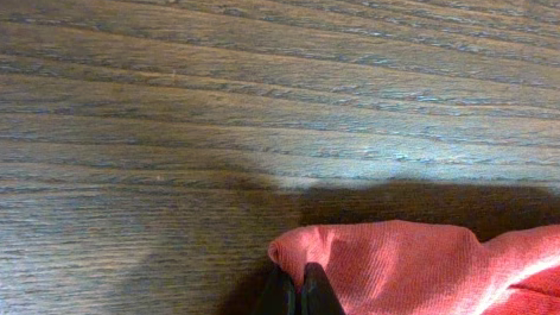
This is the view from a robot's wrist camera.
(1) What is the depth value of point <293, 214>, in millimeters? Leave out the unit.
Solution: 107
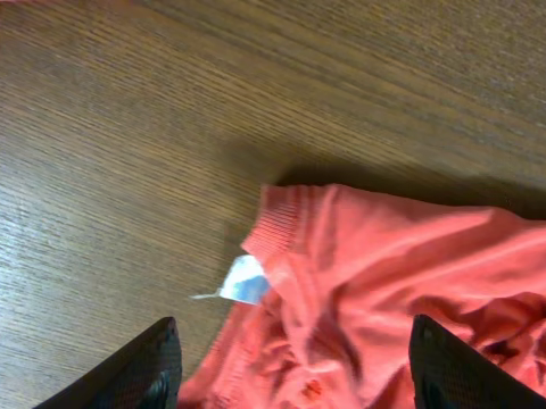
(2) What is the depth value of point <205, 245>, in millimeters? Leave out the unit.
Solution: 198
